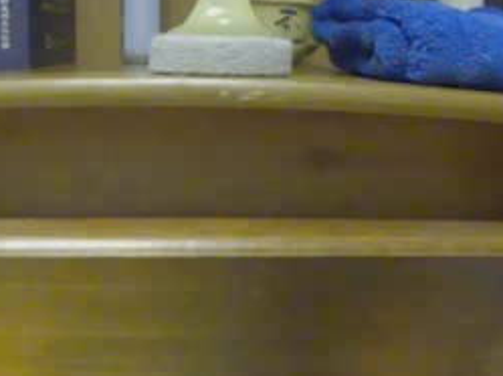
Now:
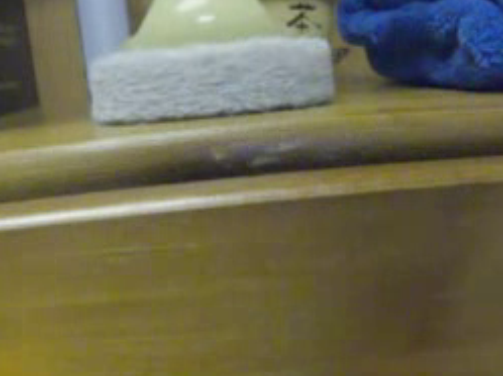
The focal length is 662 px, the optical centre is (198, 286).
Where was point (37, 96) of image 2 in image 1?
[75, 52]
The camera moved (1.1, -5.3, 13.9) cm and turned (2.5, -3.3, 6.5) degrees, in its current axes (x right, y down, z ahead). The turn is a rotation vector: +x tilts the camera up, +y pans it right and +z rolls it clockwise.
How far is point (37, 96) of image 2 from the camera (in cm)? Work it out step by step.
Same point in image 1: (75, 52)
Lens distortion: too large to triangulate
Depth ≈ 47.2 cm
